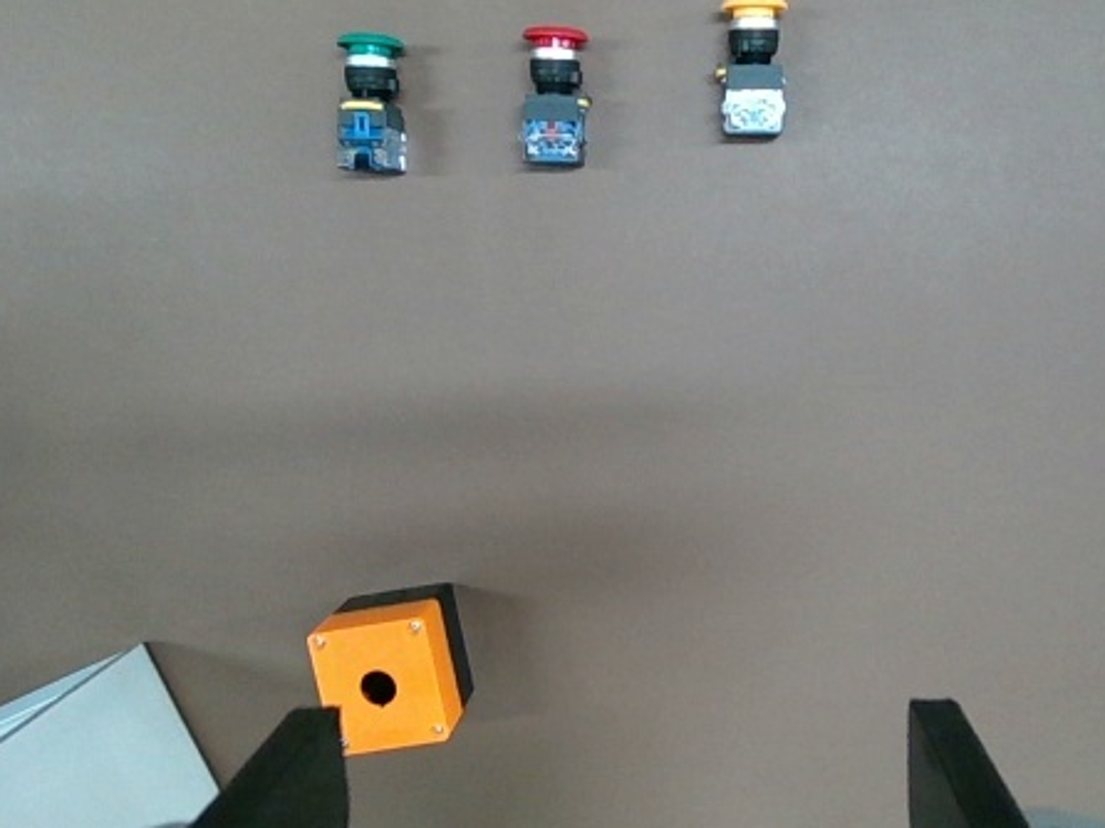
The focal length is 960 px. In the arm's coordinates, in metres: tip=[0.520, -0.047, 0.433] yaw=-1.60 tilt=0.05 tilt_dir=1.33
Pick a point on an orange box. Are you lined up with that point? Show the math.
Orange box: pixel (390, 658)
Going straight down, the gripper lands at: (703, 391)
Gap right in the picture ≈ -0.185 m
Gap up in the picture ≈ -0.148 m
Picture right, in the arm's axes = (cos(yaw), sin(yaw)) = (cos(-1.60), sin(-1.60)) = (-0.029, -1.000)
Picture up, in the arm's axes = (-sin(yaw), cos(yaw)) = (1.000, -0.029)
Move = gap right × picture right + gap up × picture up = -0.185 × (-0.029, -1.000) + (-0.148) × (1.000, -0.029) = (-0.143, 0.189) m
New position = tip + move = (0.520, -0.047) + (-0.143, 0.189) = (0.377, 0.142) m
Length of the move = √((-0.143)² + 0.189²) = 0.237 m
Lined up (within 0.02 m)? 0.237 ≥ 0.02, so no
